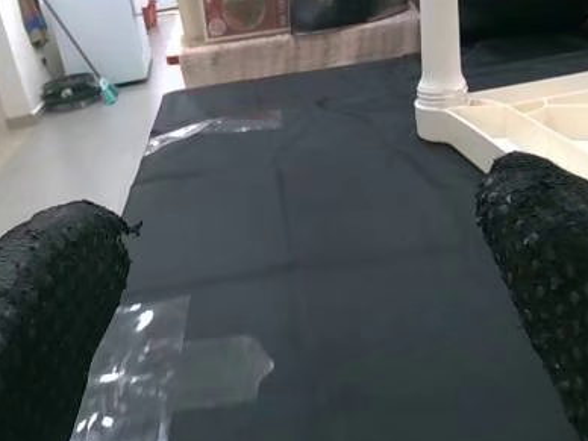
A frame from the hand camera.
Q: Please report the distance between the lens and the spot at pixel 315,349. Reply in plain English.
A: Its depth is about 371 millimetres.
Q: So how far away from us is the spot at pixel 240,341 in this picture? Reply in plain English.
A: The camera is 386 millimetres from the spot at pixel 240,341.
Q: The spot at pixel 62,397 — depth? Reply in plain English.
A: 77 millimetres.
Q: i need the depth for the spot at pixel 258,87
Reply in plain English.
A: 869 millimetres or so.
Q: How far is the spot at pixel 312,323 from where the picture was taken? Reply in plain English.
A: Approximately 392 millimetres.
Q: From where this photo was taken, how far away is the spot at pixel 87,297? Reply in plain English.
A: Depth: 85 millimetres.
Q: Tell me the distance from the camera to the spot at pixel 306,53. Reply in plain English.
A: It's about 1209 millimetres away.
